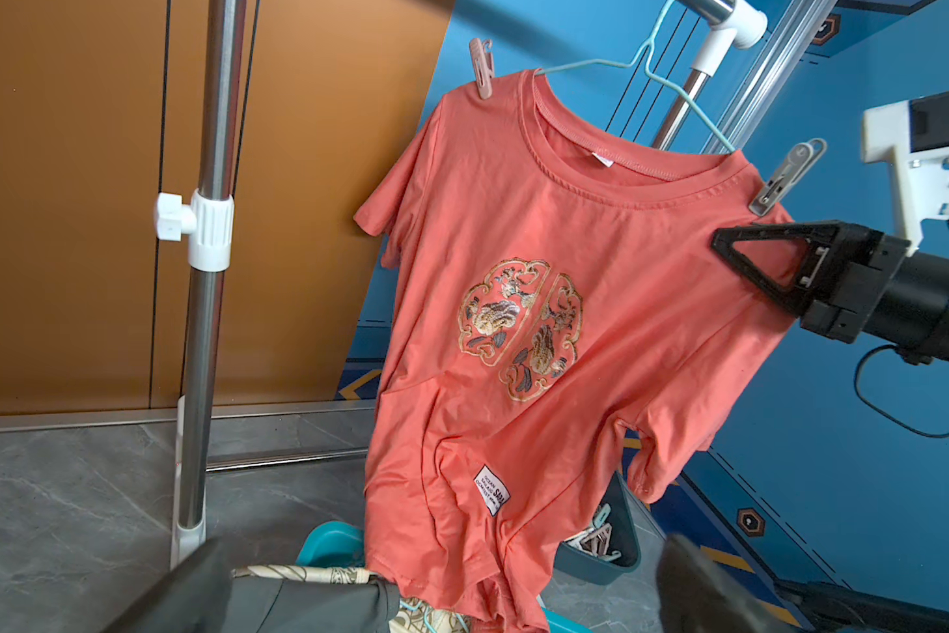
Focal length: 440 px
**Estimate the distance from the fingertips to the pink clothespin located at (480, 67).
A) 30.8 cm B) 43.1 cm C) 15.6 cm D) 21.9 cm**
B

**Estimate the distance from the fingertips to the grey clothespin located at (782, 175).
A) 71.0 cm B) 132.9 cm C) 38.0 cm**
C

